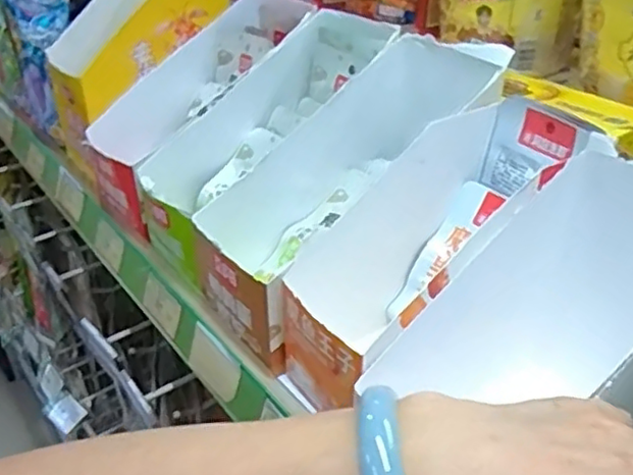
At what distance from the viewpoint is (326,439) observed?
0.721 ft

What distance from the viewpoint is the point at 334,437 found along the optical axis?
0.220 metres

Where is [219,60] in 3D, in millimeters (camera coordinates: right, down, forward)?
(-94, -171, 645)

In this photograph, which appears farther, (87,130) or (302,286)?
(87,130)

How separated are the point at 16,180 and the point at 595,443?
903 mm

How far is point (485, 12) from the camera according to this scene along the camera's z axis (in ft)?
1.860

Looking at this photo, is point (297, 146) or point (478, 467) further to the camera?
point (297, 146)

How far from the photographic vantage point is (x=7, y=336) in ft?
6.159

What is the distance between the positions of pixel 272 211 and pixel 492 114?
171mm

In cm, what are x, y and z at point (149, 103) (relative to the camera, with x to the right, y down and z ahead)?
(-15.8, -12.6, 62.8)

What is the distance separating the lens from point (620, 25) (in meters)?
0.470

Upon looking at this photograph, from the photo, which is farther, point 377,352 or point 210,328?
point 210,328

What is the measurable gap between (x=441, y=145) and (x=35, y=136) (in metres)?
0.538

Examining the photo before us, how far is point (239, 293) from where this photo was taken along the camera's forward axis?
42.6cm

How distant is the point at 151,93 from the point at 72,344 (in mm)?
626

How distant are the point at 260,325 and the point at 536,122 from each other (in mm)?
214

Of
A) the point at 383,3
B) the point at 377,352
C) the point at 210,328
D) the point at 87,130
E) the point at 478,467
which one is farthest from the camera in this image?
the point at 383,3

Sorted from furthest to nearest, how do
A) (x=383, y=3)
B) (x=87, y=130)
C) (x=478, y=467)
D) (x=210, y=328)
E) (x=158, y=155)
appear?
(x=383, y=3) > (x=87, y=130) > (x=158, y=155) > (x=210, y=328) > (x=478, y=467)

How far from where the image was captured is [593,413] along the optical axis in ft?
0.826

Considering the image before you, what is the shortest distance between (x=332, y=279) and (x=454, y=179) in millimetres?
108

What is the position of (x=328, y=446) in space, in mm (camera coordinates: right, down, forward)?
(4, 70, 218)

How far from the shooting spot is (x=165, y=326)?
1.700ft

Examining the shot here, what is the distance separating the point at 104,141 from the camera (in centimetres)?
61.1
